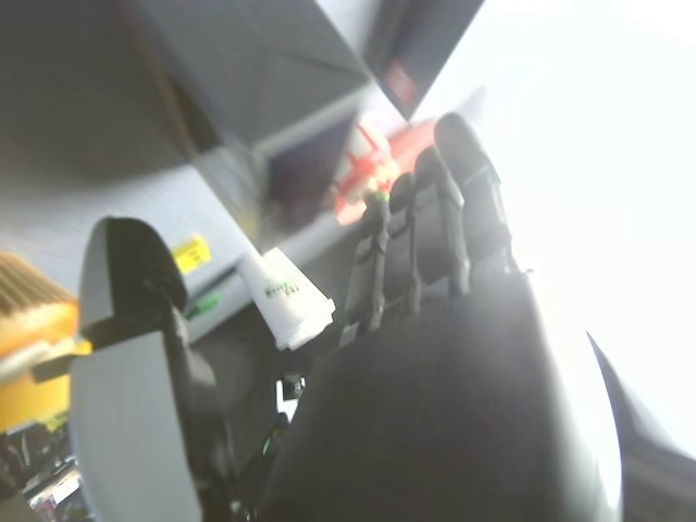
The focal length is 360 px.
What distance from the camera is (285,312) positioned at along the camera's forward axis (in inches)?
16.76
